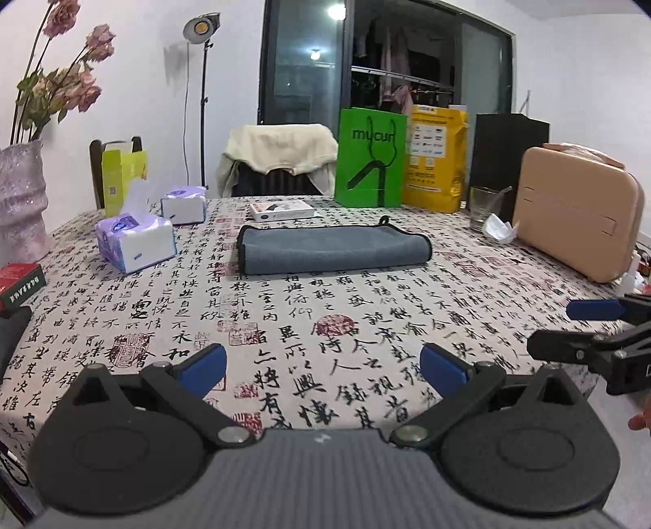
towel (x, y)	(334, 251)
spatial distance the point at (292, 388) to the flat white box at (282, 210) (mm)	482
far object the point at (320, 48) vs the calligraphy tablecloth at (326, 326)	point at (320, 48)
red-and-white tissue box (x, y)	Not visible.
